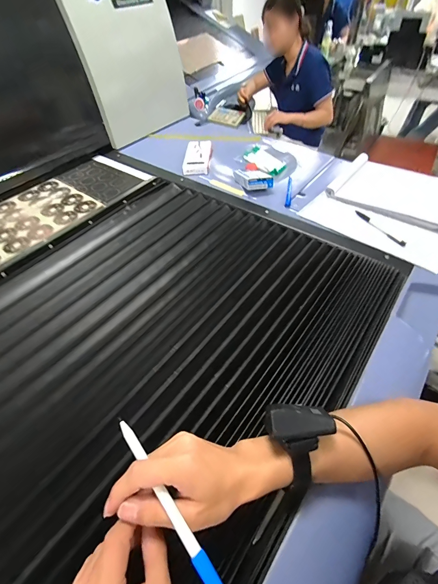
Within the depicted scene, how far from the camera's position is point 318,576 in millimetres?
310

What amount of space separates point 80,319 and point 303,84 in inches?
63.85

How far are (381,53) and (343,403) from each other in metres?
2.56

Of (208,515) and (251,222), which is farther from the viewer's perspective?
(251,222)

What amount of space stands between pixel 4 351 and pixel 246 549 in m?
0.49

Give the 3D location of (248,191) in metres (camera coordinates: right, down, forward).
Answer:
(0.077, -0.259, 0.743)

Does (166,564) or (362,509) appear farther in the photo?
(362,509)

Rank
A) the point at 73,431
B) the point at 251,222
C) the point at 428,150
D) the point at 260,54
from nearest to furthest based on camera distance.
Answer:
the point at 73,431
the point at 251,222
the point at 260,54
the point at 428,150

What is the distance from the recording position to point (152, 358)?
18.86 inches

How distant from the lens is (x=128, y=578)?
0.23 metres

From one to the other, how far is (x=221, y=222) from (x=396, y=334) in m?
0.43

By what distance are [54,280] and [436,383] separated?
106.0 centimetres

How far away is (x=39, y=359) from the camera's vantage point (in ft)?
1.57

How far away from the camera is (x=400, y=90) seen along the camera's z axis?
214.9cm

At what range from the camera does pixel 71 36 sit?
2.484 feet

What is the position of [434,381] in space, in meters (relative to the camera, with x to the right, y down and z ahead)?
(0.637, 0.265, 0.850)

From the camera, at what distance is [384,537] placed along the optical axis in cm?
52.4

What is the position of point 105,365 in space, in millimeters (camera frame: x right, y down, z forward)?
(-183, 118, 466)

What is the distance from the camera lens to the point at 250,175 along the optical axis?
748 millimetres

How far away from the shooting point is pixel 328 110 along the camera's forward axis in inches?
57.80

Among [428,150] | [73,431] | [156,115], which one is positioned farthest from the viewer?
[428,150]

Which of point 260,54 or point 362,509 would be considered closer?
point 362,509

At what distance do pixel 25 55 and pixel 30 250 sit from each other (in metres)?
0.73
